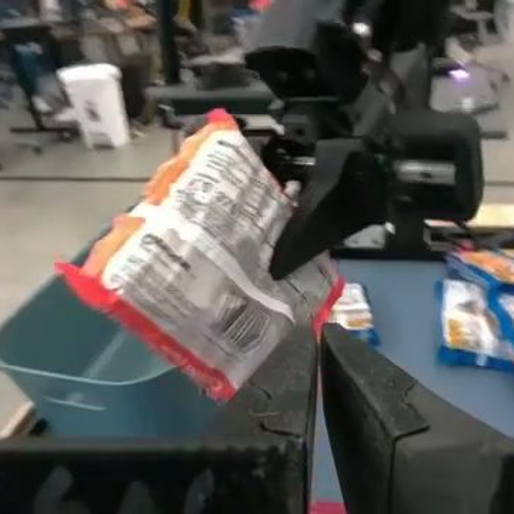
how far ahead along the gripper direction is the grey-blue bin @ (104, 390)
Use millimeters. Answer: Projected onto the approach axis, the distance from the fingertips to the grey-blue bin @ (104, 390) comes to 203 millimeters.
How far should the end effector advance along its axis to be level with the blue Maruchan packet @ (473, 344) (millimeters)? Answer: The fingertips would come level with the blue Maruchan packet @ (473, 344) after a forward move of 323 millimeters.
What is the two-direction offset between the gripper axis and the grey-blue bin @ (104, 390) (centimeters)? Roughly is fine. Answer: The in-plane displacement from the gripper axis to the grey-blue bin @ (104, 390) amounts to 14 centimeters left and 16 centimeters down.
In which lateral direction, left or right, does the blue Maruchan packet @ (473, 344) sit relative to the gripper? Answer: Relative to the gripper, the blue Maruchan packet @ (473, 344) is on the right.
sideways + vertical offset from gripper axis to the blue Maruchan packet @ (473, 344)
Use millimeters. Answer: Aligning the claw with the blue Maruchan packet @ (473, 344) in the gripper's frame takes 193 millimeters right and 188 millimeters down.
